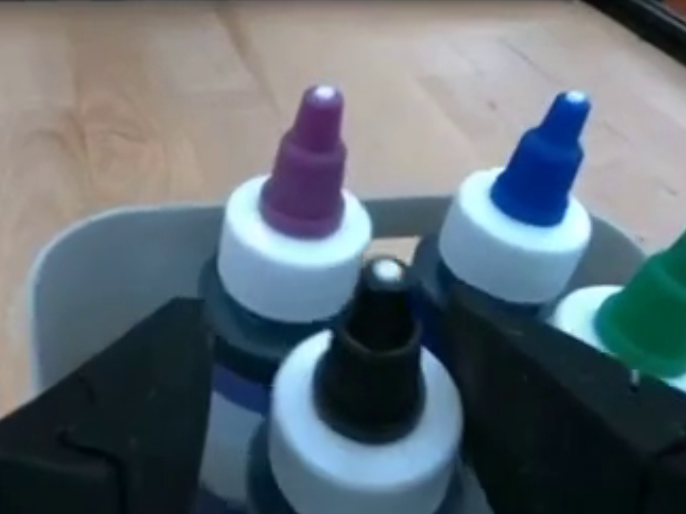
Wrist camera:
Query: Starting from the middle of the photo, should the arm slide left or right to avoid the grey tray at (75, 264)?
Result: right
Query: To set a cup at the far right of the pair in the image, next to which object should it go, the black-tipped bottle at (379, 366) or the blue-tipped bottle at (536, 213)?
Result: the blue-tipped bottle
Query: Cutting the photo along a vertical line between the green-tipped bottle at (665, 315) and the black-tipped bottle at (379, 366), which half, right or left, would the green-tipped bottle at (665, 315) end up in?
Result: right
Query: If I tell you to grab whichever is farther right in the image, which do you take, the purple-tipped bottle at (304, 209) or the green-tipped bottle at (665, 315)?
Result: the green-tipped bottle
Query: Suppose the blue-tipped bottle at (536, 213) were carried across to the other side of the gripper. Would the gripper then be to the left of it, as the camera sees it?
Result: no
